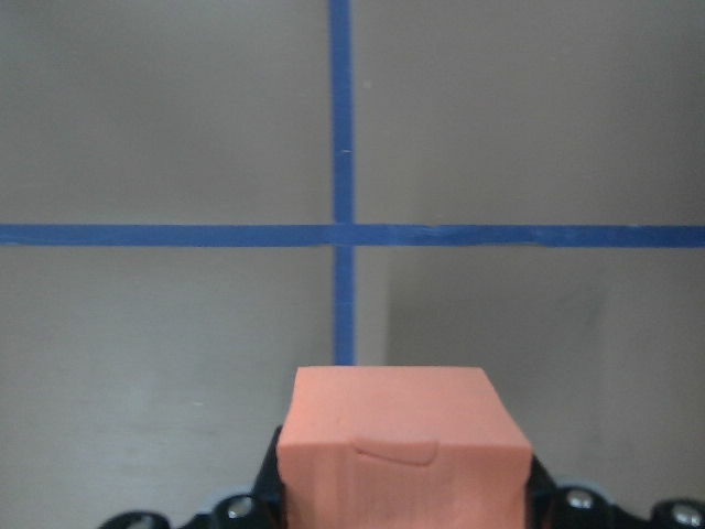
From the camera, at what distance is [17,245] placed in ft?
0.78

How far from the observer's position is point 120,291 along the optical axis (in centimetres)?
23.6

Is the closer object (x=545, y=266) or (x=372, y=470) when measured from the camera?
(x=372, y=470)

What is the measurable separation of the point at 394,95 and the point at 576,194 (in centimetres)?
9.1

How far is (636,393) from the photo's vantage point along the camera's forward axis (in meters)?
0.23

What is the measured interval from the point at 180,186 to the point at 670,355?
233 mm

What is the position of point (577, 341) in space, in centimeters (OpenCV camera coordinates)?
(10.0, 3.4, 22.9)

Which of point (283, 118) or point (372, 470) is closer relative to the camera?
point (372, 470)

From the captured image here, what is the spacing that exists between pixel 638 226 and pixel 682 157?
3.6 centimetres

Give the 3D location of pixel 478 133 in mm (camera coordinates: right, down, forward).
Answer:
(55, -59, 226)

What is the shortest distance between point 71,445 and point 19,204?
0.12 m

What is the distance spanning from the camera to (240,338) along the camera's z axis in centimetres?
23.5

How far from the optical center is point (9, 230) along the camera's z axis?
0.778ft

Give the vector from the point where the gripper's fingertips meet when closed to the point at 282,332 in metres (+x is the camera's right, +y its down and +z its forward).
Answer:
(-0.045, -0.028, 0.074)

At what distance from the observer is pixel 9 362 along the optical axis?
0.787 ft

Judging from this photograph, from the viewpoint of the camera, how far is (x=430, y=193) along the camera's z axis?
228mm

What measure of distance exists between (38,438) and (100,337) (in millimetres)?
58

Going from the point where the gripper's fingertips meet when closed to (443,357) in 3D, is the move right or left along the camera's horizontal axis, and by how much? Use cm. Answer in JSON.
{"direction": "right", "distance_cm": 2.8}

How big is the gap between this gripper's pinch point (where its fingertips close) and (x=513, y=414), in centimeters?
9.4

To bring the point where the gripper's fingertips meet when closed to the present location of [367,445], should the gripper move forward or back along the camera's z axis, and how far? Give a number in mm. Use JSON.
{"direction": "back", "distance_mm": 43}

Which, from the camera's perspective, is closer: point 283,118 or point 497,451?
point 497,451

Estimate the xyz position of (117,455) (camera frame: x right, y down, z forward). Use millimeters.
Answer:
(-111, 89, 240)

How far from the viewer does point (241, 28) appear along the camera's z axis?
9.00 inches

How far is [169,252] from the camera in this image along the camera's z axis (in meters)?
0.23

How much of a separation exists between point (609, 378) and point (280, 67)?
0.20 m
